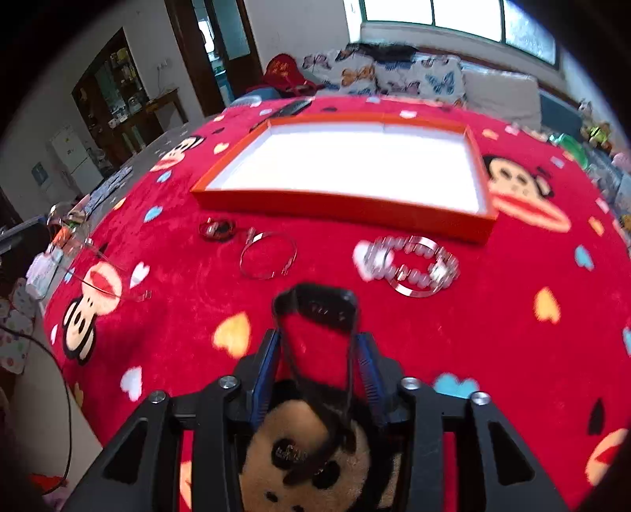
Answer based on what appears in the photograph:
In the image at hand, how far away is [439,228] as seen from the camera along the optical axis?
167mm

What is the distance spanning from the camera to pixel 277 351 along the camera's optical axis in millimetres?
116

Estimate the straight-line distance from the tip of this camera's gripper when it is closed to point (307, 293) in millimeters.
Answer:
32

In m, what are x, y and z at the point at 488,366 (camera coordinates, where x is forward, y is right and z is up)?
(0.114, 0.106, -0.058)

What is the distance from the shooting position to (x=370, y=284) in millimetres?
163

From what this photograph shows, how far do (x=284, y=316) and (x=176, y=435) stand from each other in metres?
0.105

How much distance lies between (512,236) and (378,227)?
12.9 centimetres

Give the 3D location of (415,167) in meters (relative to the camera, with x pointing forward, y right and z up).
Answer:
(0.231, 0.108, 0.114)

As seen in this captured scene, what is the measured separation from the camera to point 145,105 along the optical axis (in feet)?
5.207

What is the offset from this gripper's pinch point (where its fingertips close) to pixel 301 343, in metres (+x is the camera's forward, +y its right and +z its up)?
(0.017, -0.011, -0.008)

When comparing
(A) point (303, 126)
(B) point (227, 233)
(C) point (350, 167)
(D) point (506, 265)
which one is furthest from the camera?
(A) point (303, 126)

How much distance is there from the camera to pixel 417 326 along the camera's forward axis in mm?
139

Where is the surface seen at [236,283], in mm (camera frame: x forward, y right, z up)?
(182, -62, -9)

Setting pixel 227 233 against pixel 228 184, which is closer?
pixel 227 233

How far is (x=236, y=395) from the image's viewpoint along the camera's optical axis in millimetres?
78

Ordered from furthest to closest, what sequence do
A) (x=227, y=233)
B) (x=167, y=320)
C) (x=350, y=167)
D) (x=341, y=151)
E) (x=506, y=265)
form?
(x=341, y=151)
(x=350, y=167)
(x=227, y=233)
(x=167, y=320)
(x=506, y=265)

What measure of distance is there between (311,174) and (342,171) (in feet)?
0.115

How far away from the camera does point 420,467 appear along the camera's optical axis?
42 mm

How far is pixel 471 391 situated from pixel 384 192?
0.598ft

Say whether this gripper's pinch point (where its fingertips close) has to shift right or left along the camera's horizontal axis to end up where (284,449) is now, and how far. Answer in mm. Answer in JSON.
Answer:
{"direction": "left", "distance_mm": 20}

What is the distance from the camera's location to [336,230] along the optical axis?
0.647 feet

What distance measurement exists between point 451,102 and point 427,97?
0.164 m

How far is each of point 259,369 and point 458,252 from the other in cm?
16.1

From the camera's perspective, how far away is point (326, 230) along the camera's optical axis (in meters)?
0.198

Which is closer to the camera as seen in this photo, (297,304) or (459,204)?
(297,304)

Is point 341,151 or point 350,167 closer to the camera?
point 350,167

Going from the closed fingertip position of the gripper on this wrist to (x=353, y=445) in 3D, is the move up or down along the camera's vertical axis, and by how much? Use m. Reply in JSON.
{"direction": "down", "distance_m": 0.057}
